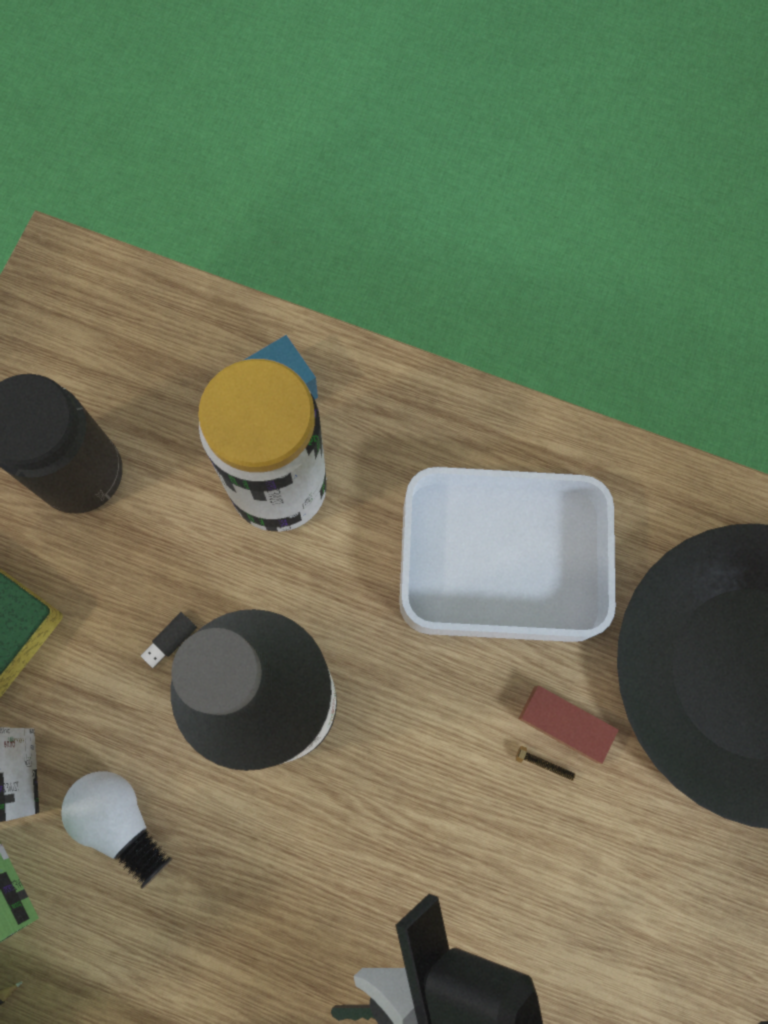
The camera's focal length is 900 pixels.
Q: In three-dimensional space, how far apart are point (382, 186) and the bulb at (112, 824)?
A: 1.117 meters
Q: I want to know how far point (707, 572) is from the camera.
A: 0.632 meters
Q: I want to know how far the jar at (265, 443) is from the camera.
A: 0.495 meters
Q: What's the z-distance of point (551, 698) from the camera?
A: 0.603 meters
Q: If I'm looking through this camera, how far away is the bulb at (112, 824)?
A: 0.551 meters
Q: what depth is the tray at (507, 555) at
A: 0.639 meters
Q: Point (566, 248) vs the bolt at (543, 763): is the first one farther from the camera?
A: yes
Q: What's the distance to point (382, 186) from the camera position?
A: 1.407 meters
